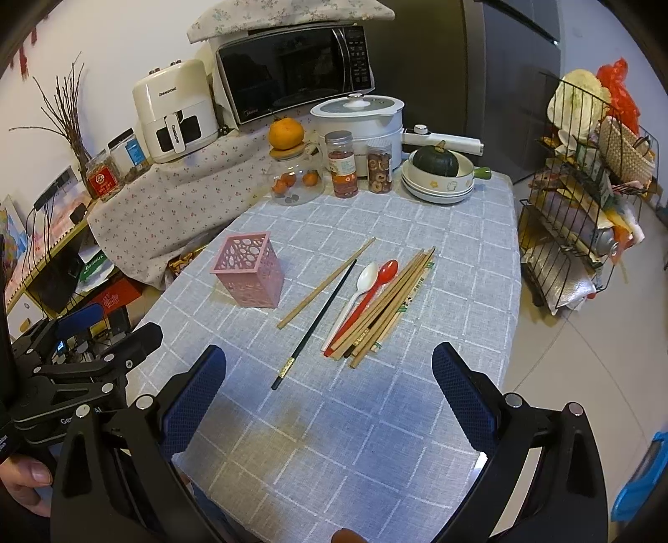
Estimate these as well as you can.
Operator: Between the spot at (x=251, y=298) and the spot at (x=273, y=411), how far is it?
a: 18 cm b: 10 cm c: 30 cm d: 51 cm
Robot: a
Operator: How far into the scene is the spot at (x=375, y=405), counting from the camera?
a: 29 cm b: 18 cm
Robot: a
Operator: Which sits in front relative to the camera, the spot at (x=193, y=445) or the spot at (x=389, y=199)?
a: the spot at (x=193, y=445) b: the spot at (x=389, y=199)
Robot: a
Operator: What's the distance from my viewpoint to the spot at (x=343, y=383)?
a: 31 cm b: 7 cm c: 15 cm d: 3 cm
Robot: a
